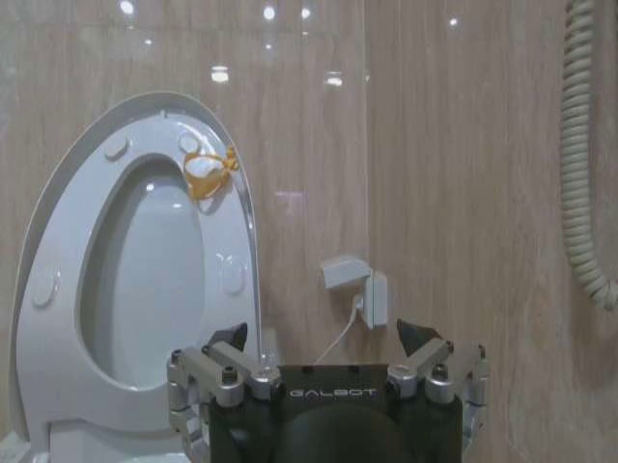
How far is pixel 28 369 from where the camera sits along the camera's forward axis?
46.5 cm

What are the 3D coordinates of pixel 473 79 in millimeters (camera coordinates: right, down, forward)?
(218, -162, 423)

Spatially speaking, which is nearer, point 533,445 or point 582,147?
point 582,147

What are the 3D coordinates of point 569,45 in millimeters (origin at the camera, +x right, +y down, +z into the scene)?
(234, -132, 284)

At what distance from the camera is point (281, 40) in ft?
2.832

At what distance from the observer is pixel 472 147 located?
1.412 feet

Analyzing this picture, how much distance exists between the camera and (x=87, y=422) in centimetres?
47.8

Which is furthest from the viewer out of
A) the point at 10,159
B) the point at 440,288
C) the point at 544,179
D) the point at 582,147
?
the point at 10,159

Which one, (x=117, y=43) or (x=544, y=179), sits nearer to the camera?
(x=544, y=179)

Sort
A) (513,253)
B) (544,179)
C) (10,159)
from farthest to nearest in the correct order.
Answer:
(10,159), (513,253), (544,179)

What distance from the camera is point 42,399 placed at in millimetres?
467

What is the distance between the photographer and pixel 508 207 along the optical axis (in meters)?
0.364

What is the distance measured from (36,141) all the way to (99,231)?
1.505 feet

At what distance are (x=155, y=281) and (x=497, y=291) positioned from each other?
1.773 feet

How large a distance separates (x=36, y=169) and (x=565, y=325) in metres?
1.074

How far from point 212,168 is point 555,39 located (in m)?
0.483

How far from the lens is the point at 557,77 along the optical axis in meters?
0.297

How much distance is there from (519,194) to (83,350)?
61.7cm

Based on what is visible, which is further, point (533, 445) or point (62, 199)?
point (62, 199)

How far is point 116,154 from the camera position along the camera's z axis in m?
0.554

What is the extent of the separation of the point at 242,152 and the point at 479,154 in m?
0.597

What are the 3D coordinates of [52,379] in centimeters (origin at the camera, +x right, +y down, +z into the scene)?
(-39.3, 16.0, 46.6)

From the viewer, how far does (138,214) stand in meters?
0.569
